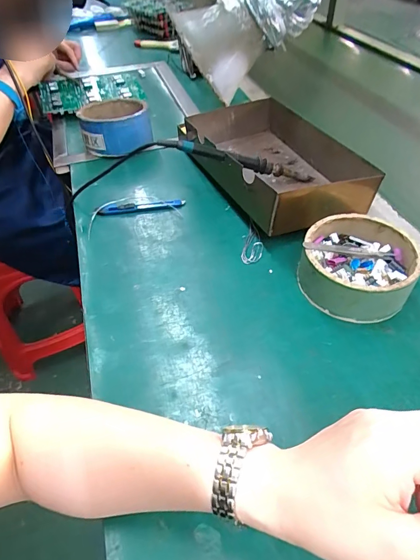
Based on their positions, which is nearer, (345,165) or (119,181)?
(345,165)

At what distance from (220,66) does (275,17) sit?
115 mm

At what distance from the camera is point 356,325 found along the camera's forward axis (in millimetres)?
392

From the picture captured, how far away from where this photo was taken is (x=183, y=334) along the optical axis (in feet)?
1.277

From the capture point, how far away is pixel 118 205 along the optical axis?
1.801 feet

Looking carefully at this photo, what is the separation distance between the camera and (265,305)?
41.5cm

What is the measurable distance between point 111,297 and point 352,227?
0.296 m

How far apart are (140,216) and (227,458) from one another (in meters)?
0.390

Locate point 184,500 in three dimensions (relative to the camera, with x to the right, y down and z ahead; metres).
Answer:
(-0.016, 0.136, 0.226)

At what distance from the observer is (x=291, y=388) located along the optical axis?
0.349 metres

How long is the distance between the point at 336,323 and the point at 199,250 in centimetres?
19.1

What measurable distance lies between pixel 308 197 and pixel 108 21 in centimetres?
153.5

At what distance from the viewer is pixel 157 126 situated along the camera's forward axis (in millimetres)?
759

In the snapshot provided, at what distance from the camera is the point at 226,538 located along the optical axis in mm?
266

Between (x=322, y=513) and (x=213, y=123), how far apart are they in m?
0.590

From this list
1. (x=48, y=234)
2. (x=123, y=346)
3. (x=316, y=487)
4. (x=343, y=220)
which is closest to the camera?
(x=316, y=487)

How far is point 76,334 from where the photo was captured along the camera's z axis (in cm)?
116.6

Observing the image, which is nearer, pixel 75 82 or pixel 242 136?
pixel 242 136

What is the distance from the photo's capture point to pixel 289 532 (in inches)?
7.61

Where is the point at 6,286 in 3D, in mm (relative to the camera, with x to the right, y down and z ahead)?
(-530, 18, 955)

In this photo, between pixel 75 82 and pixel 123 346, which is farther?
pixel 75 82

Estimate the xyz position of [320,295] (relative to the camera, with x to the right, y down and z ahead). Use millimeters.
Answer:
(116, 16, 383)

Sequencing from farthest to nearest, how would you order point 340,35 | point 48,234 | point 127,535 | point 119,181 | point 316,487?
point 340,35, point 48,234, point 119,181, point 127,535, point 316,487
